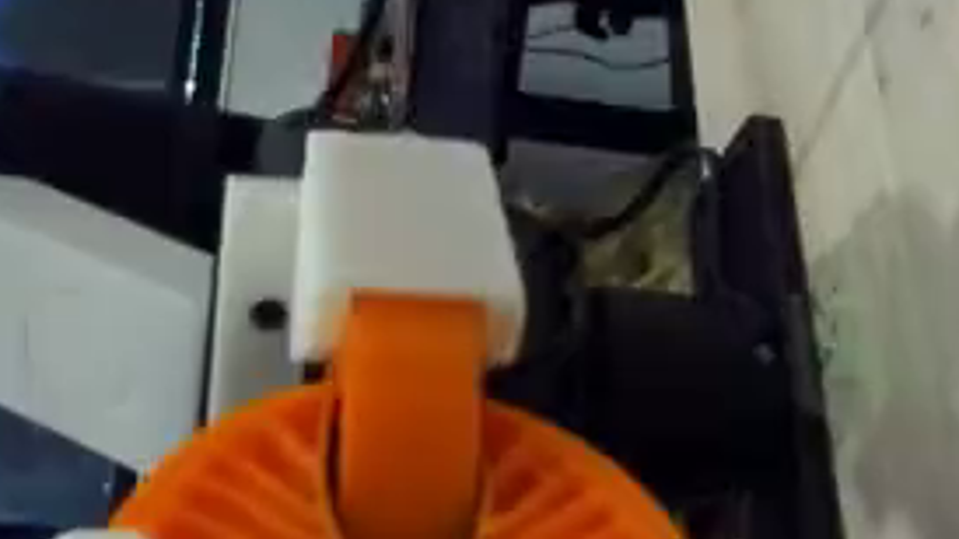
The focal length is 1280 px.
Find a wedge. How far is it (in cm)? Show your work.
Position in the image: (411, 393)
Opposite edges: (334, 513), (477, 520)
Size in the image = √((477 − 334)² + (520 − 513)²) = 143 px
True size ≈ 1.9 cm
Distance from the camera = focal length × true size / size in the image = 1280 × 1.9 / 143 = 17.0 cm
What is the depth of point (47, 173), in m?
0.32
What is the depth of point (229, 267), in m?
0.26
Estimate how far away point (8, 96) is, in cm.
32.6
